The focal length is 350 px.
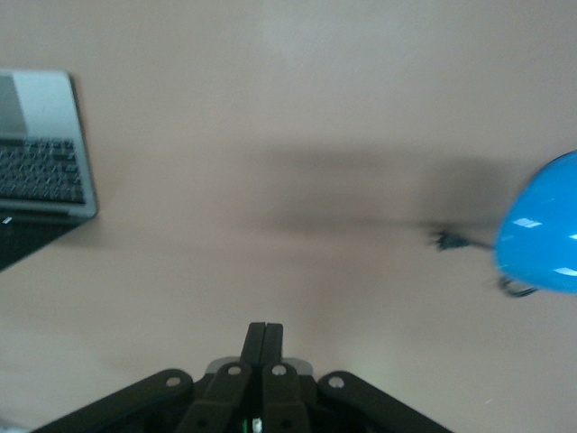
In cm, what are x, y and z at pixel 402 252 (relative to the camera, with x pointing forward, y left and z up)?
(51.7, -16.6, -5.1)

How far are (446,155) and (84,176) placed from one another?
52.4 centimetres

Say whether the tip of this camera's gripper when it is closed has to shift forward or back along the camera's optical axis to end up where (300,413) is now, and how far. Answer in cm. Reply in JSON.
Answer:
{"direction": "back", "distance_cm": 7.3}

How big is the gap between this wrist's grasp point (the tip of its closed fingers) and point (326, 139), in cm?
35.3

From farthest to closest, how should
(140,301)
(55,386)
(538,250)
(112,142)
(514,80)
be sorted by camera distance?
(55,386) > (140,301) > (112,142) > (514,80) > (538,250)

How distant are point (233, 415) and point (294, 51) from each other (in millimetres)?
431

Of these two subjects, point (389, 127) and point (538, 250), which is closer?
point (538, 250)

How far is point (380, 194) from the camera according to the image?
0.489 meters

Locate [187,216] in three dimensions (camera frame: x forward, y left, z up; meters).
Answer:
(0.538, 0.160, 0.003)

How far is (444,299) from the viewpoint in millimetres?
536

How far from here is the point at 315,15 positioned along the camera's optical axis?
0.417 m

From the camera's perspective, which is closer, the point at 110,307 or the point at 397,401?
the point at 397,401

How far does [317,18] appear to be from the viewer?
0.418 metres

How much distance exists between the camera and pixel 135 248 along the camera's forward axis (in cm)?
57.1

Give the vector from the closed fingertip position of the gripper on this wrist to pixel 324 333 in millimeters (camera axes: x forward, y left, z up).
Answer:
(424, -67, -135)

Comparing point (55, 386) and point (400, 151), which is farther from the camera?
point (55, 386)

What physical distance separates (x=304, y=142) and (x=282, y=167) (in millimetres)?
46

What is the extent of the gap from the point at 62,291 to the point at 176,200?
0.987 feet

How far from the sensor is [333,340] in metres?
0.591

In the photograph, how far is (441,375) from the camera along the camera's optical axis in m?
0.590

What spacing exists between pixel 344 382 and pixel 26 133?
1.953ft

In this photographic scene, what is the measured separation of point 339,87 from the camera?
0.444 meters

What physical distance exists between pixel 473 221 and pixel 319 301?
260 millimetres

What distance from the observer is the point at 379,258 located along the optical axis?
525 mm

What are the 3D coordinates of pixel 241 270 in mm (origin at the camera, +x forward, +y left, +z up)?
(562, 80, -84)

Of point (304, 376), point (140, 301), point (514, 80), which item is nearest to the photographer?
point (304, 376)

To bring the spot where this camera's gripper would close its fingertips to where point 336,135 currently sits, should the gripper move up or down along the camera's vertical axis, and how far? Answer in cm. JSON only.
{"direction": "up", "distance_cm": 17.0}
